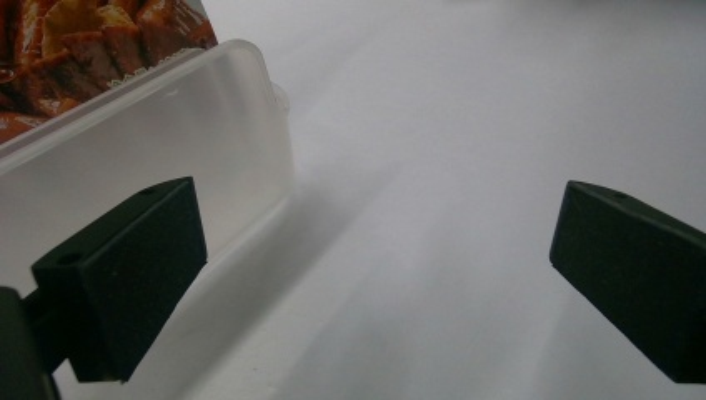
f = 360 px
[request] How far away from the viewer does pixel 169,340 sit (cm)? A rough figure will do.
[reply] about 15 cm
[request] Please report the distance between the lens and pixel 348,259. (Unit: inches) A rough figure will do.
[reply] about 6 in
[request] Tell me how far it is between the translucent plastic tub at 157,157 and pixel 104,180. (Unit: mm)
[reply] about 16 mm
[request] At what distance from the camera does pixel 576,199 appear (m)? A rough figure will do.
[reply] about 0.08 m
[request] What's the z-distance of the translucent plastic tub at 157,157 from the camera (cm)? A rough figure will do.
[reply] about 11 cm
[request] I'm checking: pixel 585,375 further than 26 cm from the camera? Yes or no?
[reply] no
